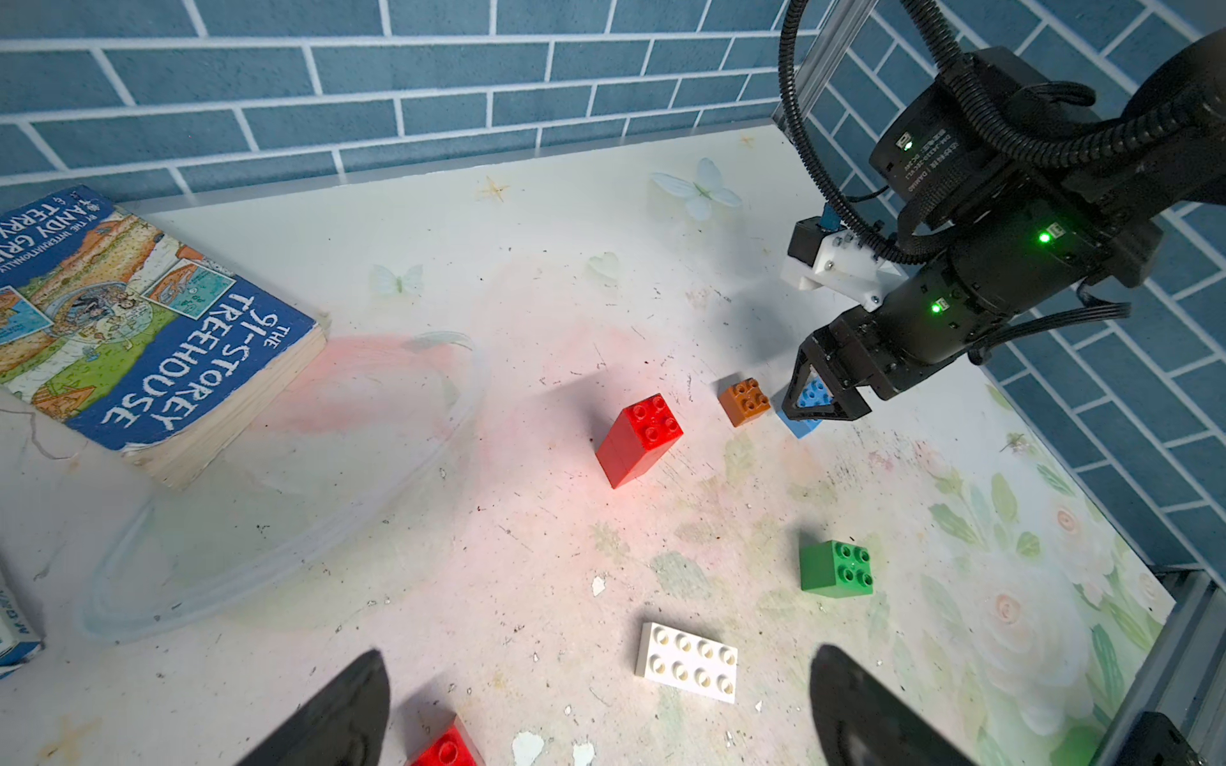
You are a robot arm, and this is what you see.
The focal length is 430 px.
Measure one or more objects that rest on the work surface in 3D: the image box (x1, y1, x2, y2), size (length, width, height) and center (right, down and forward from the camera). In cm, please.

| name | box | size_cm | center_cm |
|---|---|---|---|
| red toy brick | [596, 394, 683, 488] | [3.4, 3.4, 8.1] | [1.5, 4.6, 31.1] |
| white toy brick | [636, 622, 738, 703] | [6.6, 3.1, 2.4] | [4.8, 17.6, 28.1] |
| green toy brick | [800, 541, 873, 598] | [3.5, 3.3, 4.2] | [17.1, 13.8, 33.2] |

